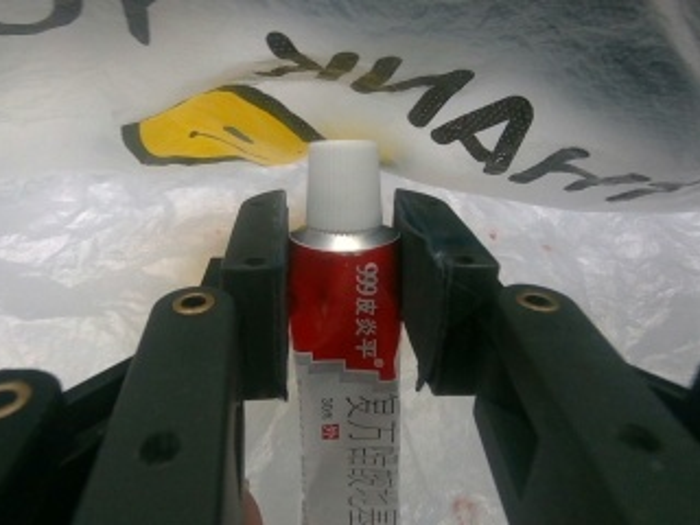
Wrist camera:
- sensor-to-pixel (211, 449) distance: 49 millimeters
- sensor-to-pixel (657, 462) distance: 49 millimeters
- sensor-to-pixel (313, 276) distance: 95 millimeters
- sensor-to-pixel (392, 447) distance: 111 millimeters
